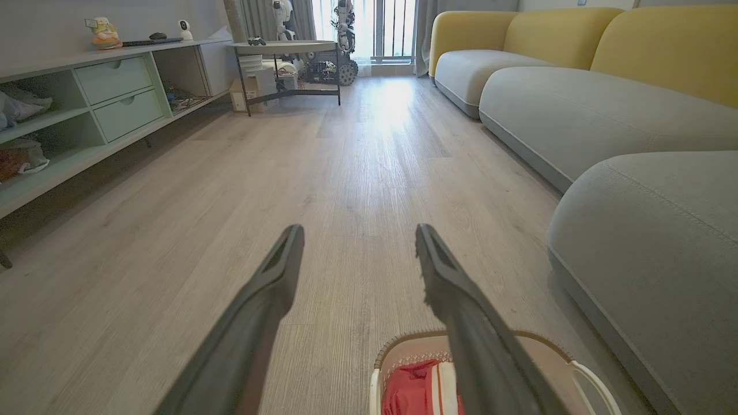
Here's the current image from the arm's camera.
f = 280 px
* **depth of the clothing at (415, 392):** 399 millimetres.
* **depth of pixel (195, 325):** 629 millimetres.
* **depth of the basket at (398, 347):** 432 millimetres.
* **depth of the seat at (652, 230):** 416 millimetres.
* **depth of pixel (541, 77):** 1245 millimetres.
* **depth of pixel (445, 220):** 946 millimetres.
